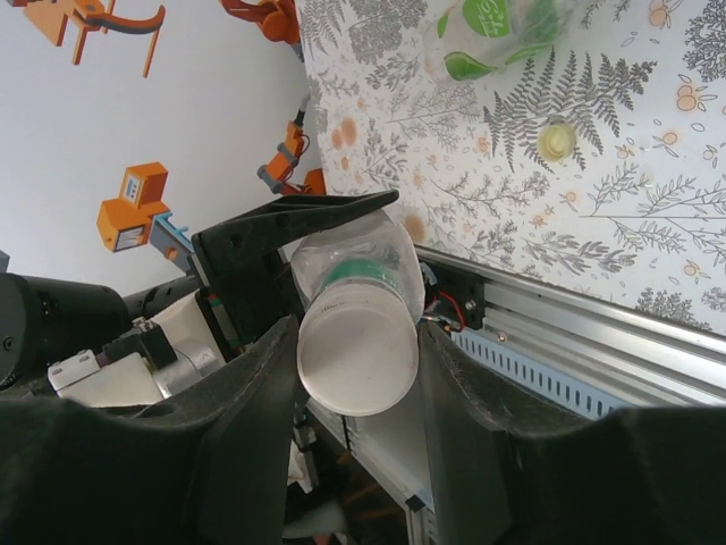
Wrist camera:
real distance the round white plastic cap at (356, 354) to the small yellowish round cap at (556, 141): 330 mm
the small yellowish round cap at (556, 141) grip opening: 32 mm
the small yellowish round cap at (556, 141) depth estimate: 383 mm
